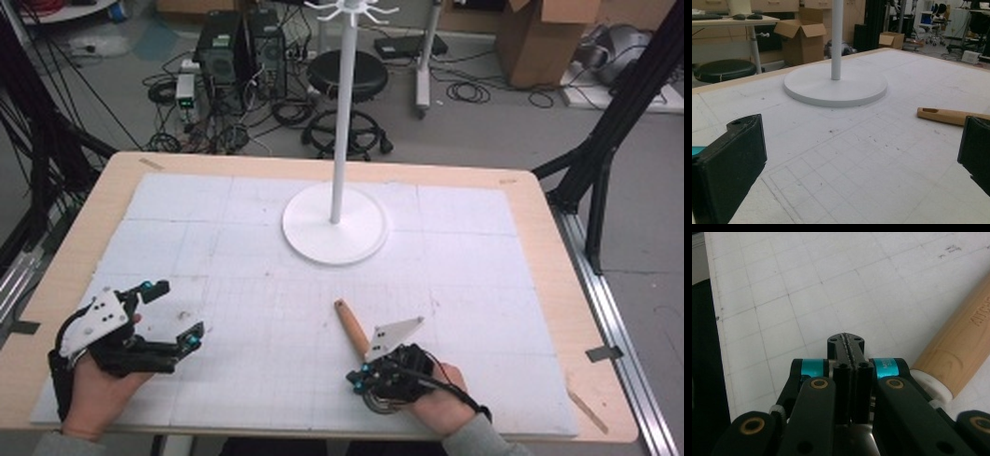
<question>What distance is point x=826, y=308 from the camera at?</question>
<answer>126 mm</answer>
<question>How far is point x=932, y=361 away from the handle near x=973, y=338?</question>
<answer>24 mm</answer>
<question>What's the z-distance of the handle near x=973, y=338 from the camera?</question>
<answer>105 mm</answer>
